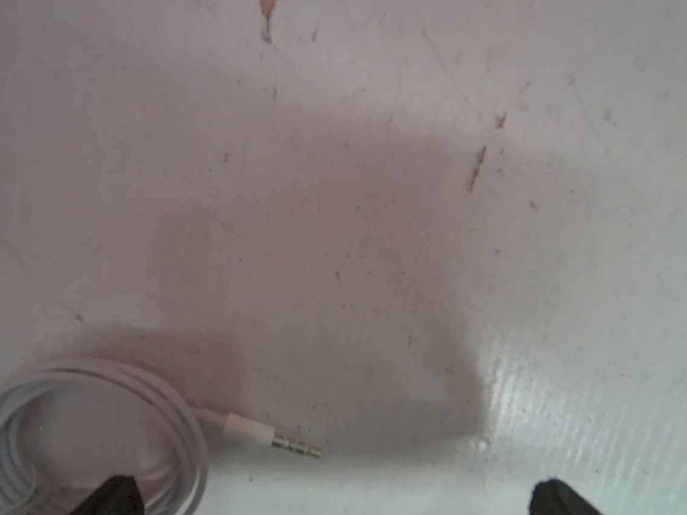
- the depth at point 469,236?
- 3.9 in
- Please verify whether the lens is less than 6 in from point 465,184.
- yes
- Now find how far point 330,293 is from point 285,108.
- 1.6 in
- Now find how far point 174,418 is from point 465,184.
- 3.4 in
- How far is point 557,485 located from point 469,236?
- 2.2 in
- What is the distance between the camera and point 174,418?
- 3.8 in
